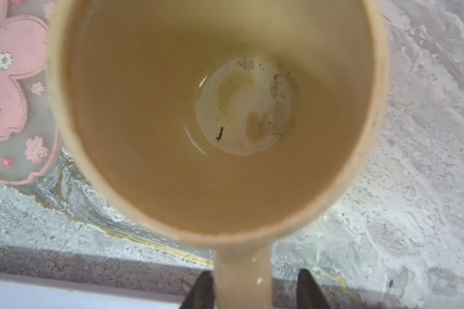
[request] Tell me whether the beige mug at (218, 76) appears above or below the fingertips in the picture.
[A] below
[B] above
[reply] [B]
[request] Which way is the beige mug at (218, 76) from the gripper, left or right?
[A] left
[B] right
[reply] [A]
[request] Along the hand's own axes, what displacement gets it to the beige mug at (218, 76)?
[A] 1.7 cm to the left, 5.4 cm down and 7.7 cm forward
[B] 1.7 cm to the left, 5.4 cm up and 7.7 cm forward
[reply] [B]
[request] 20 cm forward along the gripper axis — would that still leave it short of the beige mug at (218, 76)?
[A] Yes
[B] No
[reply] [B]
